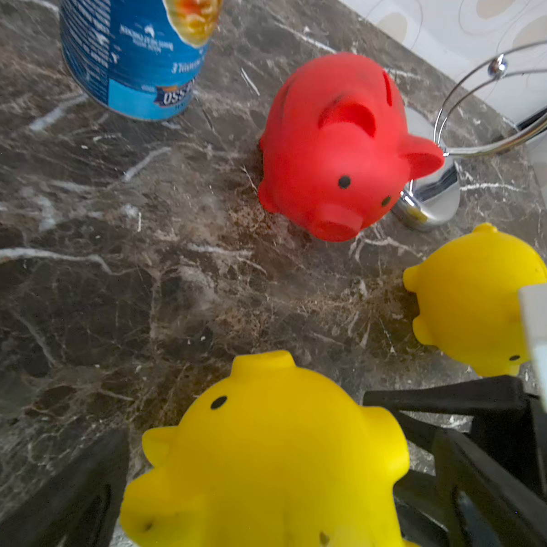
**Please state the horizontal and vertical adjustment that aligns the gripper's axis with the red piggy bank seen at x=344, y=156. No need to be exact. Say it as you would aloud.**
right by thirty-eight millimetres, up by sixty-four millimetres

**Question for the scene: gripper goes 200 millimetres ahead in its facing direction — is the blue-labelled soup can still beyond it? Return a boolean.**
false

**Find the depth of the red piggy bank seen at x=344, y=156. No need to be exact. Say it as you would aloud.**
one hundred seventy-seven millimetres

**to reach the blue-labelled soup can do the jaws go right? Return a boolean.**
false

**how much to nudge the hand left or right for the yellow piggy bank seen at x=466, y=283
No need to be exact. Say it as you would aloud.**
right by one hundred fifty-three millimetres

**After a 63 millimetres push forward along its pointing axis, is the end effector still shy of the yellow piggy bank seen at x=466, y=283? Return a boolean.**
true

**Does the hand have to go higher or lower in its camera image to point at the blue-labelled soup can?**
up

